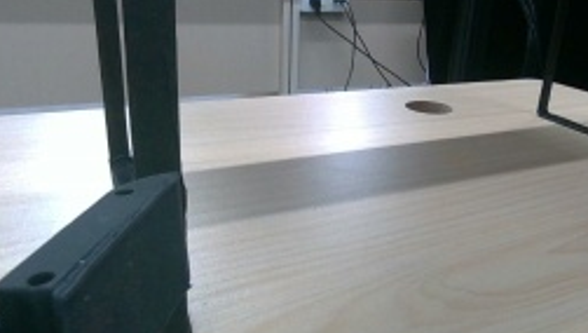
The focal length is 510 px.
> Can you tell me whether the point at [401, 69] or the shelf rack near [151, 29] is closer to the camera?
Pretty sure it's the shelf rack near [151, 29].
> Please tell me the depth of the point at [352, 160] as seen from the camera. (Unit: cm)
It's roughly 41.4 cm from the lens.
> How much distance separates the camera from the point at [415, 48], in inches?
About 78.8 in from the camera.
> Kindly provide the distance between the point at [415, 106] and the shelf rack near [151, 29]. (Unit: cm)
Around 45.3 cm.
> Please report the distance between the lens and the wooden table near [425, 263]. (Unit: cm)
The camera is 26.8 cm from the wooden table near [425, 263].
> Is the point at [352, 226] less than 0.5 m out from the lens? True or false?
true
